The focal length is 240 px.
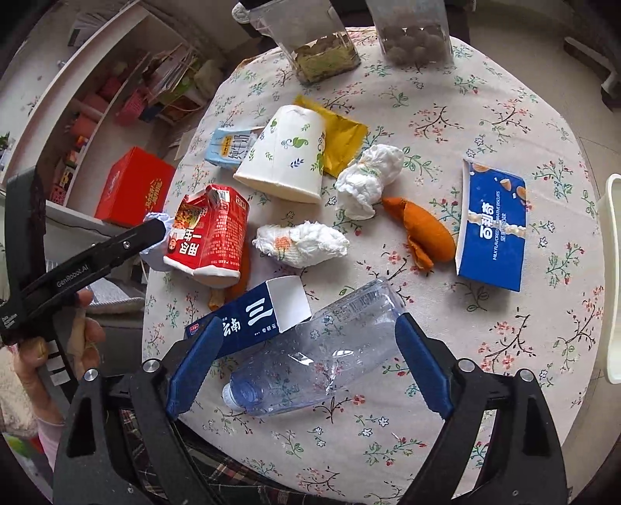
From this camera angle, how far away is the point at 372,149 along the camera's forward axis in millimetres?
174

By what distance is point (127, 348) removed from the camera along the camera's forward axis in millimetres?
327

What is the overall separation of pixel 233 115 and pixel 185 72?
0.890 m

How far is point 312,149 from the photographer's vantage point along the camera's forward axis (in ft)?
0.643

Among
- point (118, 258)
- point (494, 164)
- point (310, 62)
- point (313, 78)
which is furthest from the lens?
point (313, 78)

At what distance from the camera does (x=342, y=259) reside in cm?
20.5

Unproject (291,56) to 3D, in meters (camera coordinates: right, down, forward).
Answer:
(-0.025, -0.253, 0.230)

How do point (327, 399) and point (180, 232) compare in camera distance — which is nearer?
point (327, 399)

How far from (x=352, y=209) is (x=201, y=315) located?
8.48 inches

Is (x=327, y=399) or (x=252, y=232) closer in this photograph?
(x=327, y=399)

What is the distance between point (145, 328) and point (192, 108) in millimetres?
1141

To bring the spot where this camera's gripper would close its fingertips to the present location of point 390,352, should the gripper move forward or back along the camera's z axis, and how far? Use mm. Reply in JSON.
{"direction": "forward", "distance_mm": 34}

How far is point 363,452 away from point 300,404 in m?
0.075

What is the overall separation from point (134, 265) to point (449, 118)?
1.071m

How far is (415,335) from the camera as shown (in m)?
0.090

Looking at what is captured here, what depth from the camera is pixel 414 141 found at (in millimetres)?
195

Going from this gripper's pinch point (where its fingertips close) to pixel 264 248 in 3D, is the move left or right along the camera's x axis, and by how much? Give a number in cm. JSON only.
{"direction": "left", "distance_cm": 4.2}

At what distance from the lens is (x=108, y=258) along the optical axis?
0.105 meters

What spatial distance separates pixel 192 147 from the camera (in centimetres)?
38.1

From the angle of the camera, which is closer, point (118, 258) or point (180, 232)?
point (118, 258)

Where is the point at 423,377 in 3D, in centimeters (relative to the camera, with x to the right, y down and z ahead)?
(4.4, 4.8, 7.8)

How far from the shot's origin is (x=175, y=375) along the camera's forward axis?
6.8 centimetres

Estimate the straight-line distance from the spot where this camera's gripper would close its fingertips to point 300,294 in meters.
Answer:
0.076

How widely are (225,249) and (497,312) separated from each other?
0.229 meters

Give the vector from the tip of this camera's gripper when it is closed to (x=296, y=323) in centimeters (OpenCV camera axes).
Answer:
(-1.2, 1.6, 4.7)

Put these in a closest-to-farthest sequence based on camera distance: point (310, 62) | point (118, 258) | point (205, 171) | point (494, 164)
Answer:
point (118, 258) < point (494, 164) < point (310, 62) < point (205, 171)

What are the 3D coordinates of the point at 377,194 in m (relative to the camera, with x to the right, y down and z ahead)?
(0.052, -0.047, 0.179)
